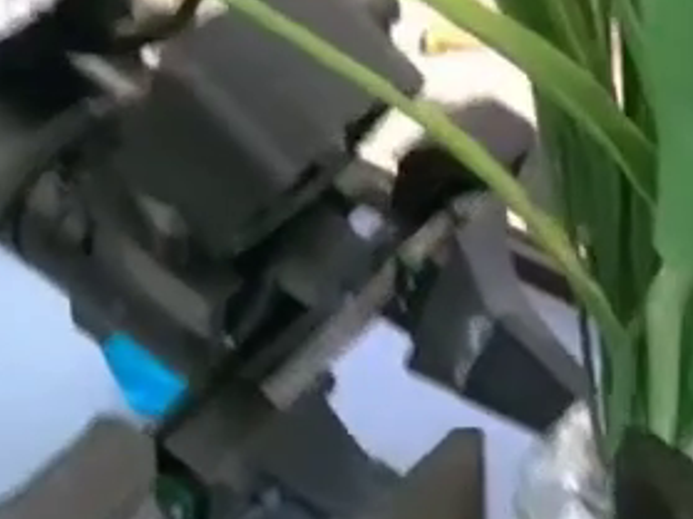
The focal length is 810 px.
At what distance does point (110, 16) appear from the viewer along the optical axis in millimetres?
196

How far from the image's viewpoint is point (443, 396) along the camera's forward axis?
368mm

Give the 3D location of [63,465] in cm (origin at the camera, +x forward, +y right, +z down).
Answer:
(15.5, -5.1, 3.8)

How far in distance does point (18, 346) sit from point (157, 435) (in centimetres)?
29.9

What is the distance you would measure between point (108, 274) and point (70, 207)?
0.017 metres

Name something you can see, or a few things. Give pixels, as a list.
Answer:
- stems [666,326]

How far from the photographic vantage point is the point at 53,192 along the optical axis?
191 millimetres

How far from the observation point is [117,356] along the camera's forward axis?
1.199 feet

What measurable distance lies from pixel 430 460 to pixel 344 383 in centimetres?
29.3

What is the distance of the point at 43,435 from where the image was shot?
14.98 inches

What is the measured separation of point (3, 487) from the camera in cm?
35.9

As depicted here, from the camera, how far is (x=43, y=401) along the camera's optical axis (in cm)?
39.8

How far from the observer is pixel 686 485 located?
79mm

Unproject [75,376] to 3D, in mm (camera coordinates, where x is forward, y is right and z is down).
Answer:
(409, -128, 57)
